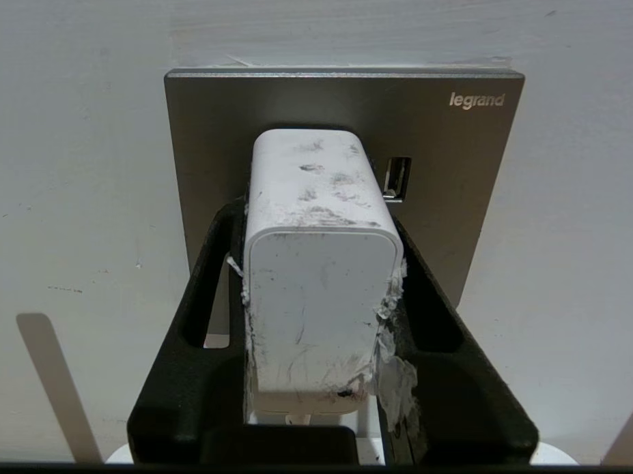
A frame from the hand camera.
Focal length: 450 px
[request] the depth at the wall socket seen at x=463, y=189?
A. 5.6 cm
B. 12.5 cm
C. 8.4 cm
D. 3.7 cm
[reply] B
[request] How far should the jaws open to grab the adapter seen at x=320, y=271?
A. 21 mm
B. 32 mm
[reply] B
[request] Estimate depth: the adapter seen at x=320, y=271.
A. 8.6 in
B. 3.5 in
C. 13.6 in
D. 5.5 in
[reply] B
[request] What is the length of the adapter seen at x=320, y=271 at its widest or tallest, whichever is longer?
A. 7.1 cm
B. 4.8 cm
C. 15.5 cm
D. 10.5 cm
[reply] A
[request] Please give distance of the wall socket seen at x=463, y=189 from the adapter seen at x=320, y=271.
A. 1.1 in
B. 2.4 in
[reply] B
